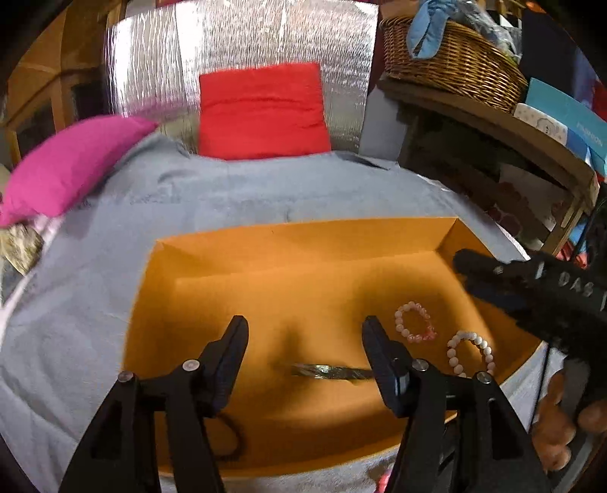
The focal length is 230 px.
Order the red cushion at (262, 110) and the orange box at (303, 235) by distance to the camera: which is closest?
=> the orange box
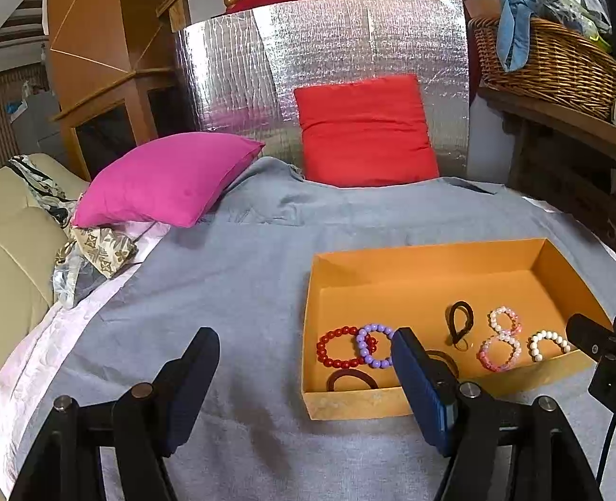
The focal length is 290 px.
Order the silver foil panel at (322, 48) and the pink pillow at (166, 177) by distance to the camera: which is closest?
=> the pink pillow
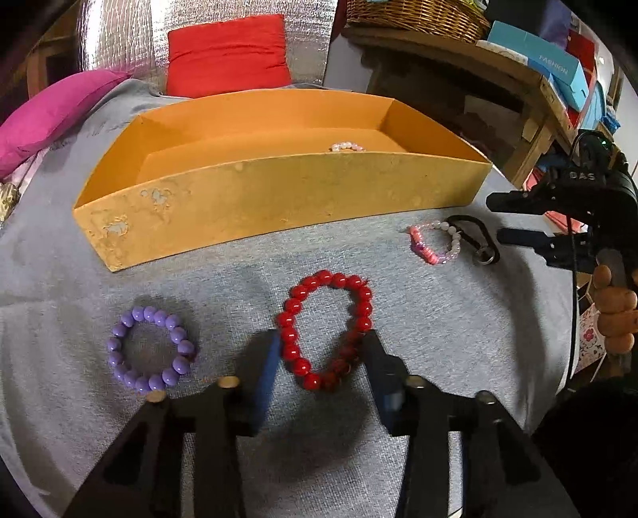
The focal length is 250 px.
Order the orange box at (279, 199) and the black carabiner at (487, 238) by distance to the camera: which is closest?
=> the orange box
